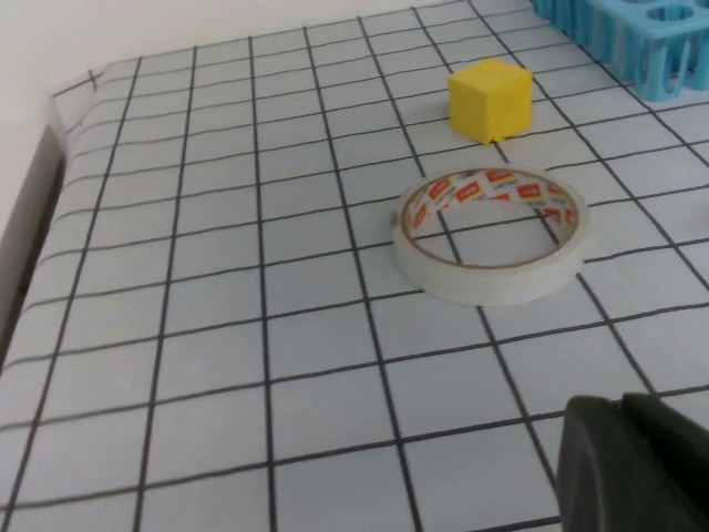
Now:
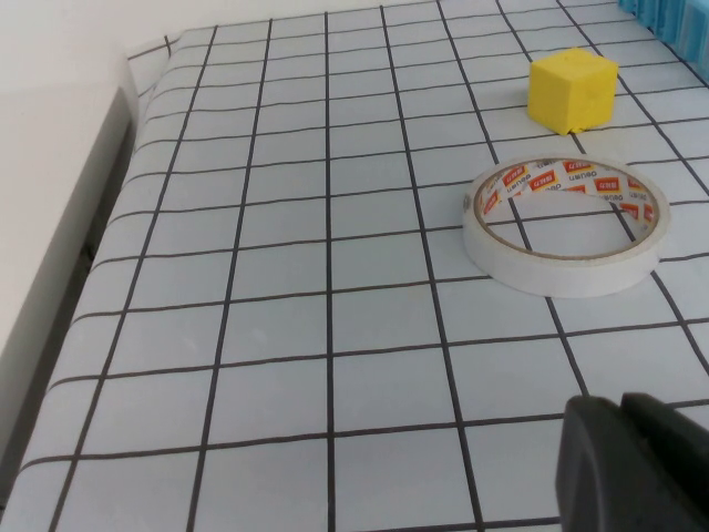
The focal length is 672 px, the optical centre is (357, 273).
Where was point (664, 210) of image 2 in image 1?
[582, 212]
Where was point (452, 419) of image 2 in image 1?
[391, 437]
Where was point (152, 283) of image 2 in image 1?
[83, 323]
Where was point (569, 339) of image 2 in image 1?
[501, 347]
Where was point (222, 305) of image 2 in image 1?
[155, 340]
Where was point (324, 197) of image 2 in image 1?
[255, 223]
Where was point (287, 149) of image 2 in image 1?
[217, 176]
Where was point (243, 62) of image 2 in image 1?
[168, 92]
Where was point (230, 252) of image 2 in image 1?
[163, 285]
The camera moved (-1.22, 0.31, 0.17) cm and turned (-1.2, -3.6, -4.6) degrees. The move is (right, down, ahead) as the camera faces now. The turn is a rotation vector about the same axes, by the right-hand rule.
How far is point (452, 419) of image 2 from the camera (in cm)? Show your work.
In image 1: (391, 437)
Lens distortion: small
Without the rotation = (391, 437) rotated by (1.2, 3.6, 4.6) degrees = (420, 427)
Shift in x = 420 - 452 = -32 px
Pixels from centre = 420 - 357 = 63 px
Depth = (focal length × move right - pixels from centre × move ahead) / shift = (672 × (-1.22) - 63 × 0.17) / (-32) = (-819.84 - 10.71) / (-32) = -830.55 / (-32) = 26.0 cm
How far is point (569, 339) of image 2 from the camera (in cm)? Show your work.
In image 1: (501, 347)
Lens distortion: small
Without the rotation = (501, 347) rotated by (1.2, 3.6, 4.6) degrees = (539, 347)
Shift in x = 539 - 569 = -30 px
Pixels from centre = 539 - 357 = 182 px
Depth = (focal length × move right - pixels from centre × move ahead) / shift = (672 × (-1.22) - 182 × 0.17) / (-30) = (-819.84 - 30.94) / (-30) = -850.78 / (-30) = 28.4 cm
